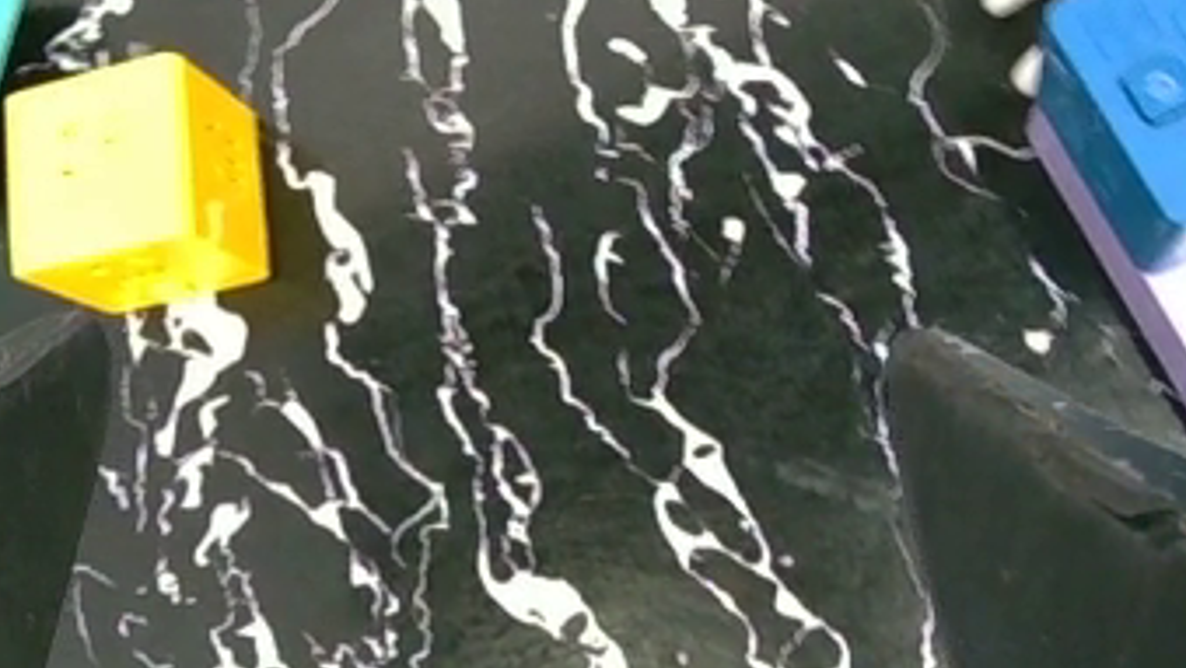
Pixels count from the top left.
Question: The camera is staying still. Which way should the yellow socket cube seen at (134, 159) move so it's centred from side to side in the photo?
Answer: Right.

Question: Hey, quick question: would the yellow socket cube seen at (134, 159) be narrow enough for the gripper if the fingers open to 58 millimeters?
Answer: No.

